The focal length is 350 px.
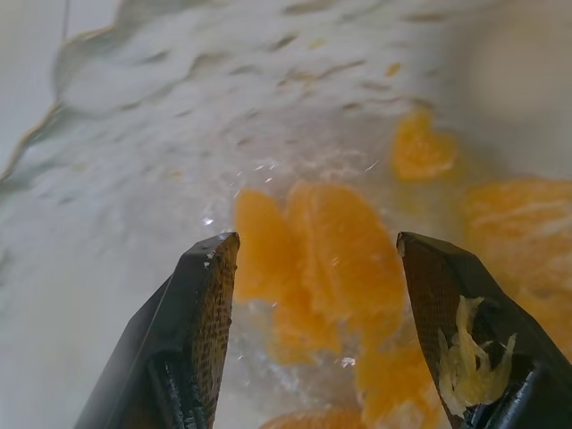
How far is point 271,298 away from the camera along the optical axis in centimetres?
11.4

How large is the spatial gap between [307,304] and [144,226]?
2.75 inches

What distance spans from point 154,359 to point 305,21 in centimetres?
9.6

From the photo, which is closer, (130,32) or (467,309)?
(467,309)

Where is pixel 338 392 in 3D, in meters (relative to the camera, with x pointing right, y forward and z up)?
(0.018, 0.113, -0.058)

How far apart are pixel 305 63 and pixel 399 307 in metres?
0.078

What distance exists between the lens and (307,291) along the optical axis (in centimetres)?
10.6

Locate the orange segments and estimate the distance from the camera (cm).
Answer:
[331, 268], 10.1 cm

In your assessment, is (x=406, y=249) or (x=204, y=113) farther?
(x=204, y=113)

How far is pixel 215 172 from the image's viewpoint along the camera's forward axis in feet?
0.400

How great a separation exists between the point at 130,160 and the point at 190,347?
0.295ft

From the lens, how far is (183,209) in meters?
0.128

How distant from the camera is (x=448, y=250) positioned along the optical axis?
83 mm

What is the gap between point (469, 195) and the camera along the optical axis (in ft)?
0.314

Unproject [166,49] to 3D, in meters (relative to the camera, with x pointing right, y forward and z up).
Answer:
(-0.038, 0.114, 0.054)

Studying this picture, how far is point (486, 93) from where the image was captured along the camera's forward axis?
0.303 feet

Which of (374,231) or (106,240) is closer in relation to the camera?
(374,231)

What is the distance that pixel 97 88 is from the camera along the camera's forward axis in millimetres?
124
